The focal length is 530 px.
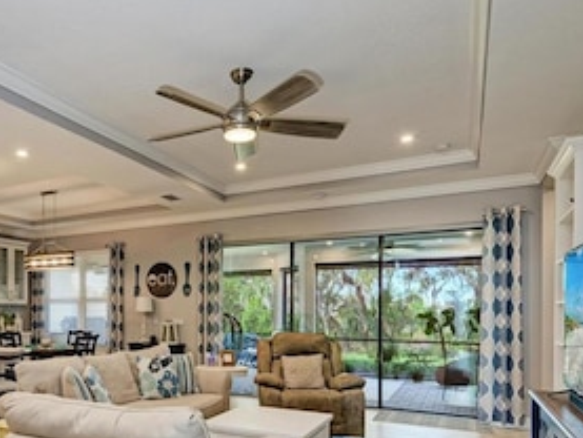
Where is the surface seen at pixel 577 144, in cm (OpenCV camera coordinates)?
(172, -41, 415)

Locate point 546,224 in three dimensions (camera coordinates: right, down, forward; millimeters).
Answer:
(2466, 149, 6433)

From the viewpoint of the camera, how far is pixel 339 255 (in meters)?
7.51

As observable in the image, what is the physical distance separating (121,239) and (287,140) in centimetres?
425

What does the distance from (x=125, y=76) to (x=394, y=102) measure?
2.02 m

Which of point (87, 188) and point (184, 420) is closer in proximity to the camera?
point (184, 420)

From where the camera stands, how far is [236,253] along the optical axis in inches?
312

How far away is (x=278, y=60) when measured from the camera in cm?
358

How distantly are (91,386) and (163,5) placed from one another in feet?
8.28

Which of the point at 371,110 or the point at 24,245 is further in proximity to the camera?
the point at 24,245

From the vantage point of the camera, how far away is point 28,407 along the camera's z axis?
1.95 meters

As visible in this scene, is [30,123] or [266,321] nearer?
[30,123]

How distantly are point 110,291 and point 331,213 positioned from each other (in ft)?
11.9

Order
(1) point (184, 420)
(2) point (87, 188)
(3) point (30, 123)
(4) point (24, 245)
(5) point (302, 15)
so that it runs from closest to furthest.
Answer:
(1) point (184, 420) < (5) point (302, 15) < (3) point (30, 123) < (2) point (87, 188) < (4) point (24, 245)

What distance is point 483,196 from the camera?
6.86m

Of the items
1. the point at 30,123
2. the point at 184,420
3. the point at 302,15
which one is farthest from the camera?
the point at 30,123

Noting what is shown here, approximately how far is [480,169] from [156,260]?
4.43 meters

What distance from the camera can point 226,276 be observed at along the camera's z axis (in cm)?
787

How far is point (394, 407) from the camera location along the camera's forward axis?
7045 mm

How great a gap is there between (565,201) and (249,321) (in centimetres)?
429

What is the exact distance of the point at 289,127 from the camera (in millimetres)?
3691

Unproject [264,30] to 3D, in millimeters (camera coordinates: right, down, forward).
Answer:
(-211, -1012, 3229)

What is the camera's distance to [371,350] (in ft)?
23.8
